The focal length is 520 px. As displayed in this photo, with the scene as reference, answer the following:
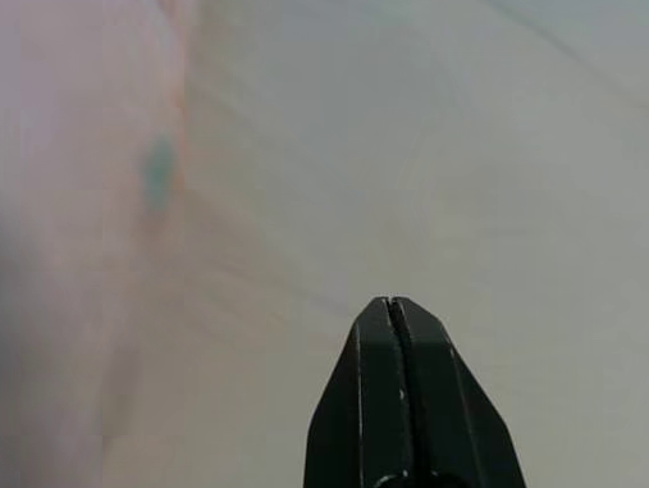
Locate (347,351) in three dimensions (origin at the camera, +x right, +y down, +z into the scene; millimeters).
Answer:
(4, 18, 86)

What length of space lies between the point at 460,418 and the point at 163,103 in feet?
0.741

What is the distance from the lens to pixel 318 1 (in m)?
0.444

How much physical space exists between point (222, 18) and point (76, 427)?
10.72 inches

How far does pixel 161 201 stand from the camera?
0.757 ft

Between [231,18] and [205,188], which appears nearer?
[205,188]

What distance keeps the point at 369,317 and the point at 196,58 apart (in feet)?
0.832

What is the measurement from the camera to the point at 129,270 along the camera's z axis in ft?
0.665

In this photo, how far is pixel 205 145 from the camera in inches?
10.45

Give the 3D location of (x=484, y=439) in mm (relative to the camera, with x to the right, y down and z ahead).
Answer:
(22, 27, 70)

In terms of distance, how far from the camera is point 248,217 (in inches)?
9.99

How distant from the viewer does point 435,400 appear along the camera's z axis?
0.074 metres

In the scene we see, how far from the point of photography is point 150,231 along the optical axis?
0.719 feet

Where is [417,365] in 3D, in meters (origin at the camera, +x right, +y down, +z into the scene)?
(0.014, 0.019, 0.079)

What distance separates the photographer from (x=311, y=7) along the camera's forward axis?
433 mm

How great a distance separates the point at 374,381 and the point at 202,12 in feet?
1.051

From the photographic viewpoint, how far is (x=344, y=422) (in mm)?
73

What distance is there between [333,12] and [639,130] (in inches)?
21.46

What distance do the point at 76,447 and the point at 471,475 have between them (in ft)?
0.452
